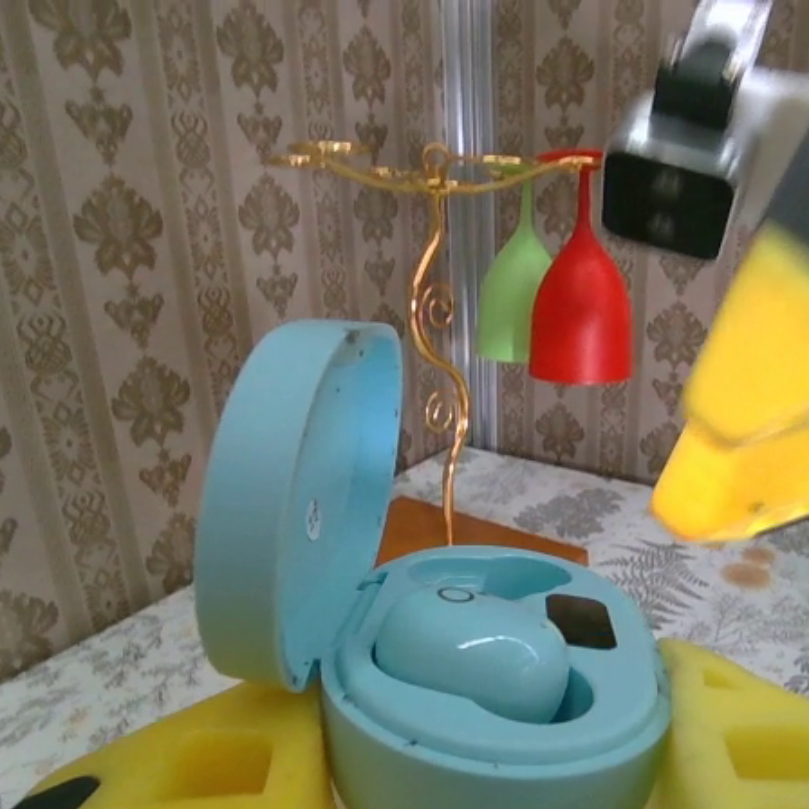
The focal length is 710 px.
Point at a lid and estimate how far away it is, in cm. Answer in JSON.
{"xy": [286, 522], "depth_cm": 6.0}
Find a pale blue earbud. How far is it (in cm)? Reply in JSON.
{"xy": [463, 641], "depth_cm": 7.2}
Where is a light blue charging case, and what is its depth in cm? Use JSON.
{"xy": [454, 784], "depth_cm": 6.2}
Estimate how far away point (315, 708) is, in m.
0.073
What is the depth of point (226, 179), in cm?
58.7
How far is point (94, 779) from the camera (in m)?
0.061
